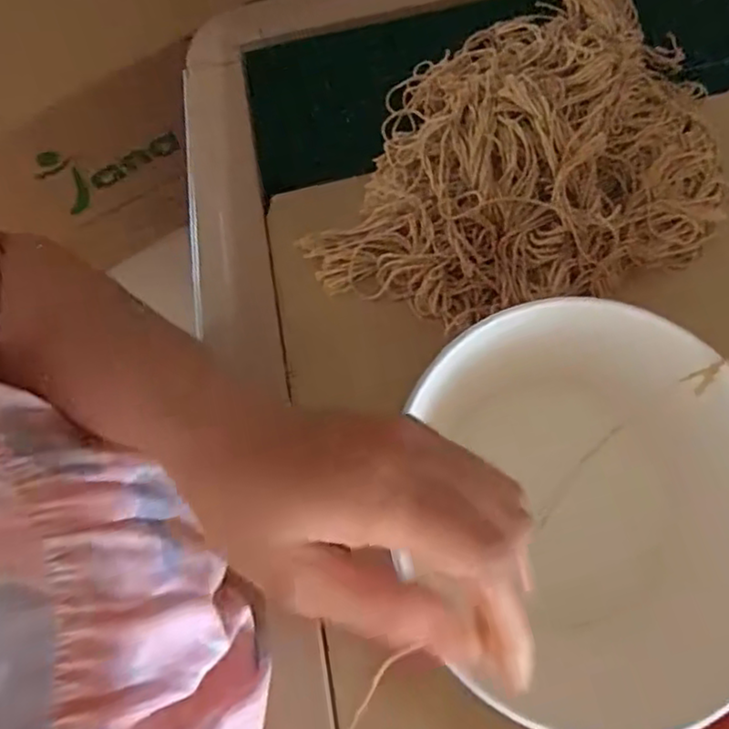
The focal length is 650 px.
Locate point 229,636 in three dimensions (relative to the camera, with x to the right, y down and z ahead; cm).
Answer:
(-6.3, 12.6, 37.4)

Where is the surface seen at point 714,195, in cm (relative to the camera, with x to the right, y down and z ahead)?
(22.9, -11.1, 39.2)

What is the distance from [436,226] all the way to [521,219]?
54 mm

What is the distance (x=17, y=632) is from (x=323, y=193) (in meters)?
0.299

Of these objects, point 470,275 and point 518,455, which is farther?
point 470,275

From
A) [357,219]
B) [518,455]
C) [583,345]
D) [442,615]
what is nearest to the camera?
[442,615]

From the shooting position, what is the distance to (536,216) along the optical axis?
1.287 feet

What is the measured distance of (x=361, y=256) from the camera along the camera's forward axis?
0.433m

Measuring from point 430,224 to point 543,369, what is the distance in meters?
0.136

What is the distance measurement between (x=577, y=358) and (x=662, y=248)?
5.54 inches

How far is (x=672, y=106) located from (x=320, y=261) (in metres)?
0.269

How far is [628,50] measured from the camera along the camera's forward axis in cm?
41.1

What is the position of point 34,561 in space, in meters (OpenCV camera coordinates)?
(-0.113, 0.063, 0.264)

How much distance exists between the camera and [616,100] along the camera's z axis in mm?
402

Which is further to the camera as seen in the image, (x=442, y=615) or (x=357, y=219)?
(x=357, y=219)

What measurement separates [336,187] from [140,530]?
0.251 m

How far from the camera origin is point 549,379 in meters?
0.317

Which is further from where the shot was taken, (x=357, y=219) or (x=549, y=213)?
(x=357, y=219)

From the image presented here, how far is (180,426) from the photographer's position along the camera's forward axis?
1.576 ft

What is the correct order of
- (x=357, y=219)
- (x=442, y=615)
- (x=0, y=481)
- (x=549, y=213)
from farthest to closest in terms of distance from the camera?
(x=357, y=219)
(x=549, y=213)
(x=0, y=481)
(x=442, y=615)

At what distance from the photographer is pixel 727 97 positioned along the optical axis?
0.425m

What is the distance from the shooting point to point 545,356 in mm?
310

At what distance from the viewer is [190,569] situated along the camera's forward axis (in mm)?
350
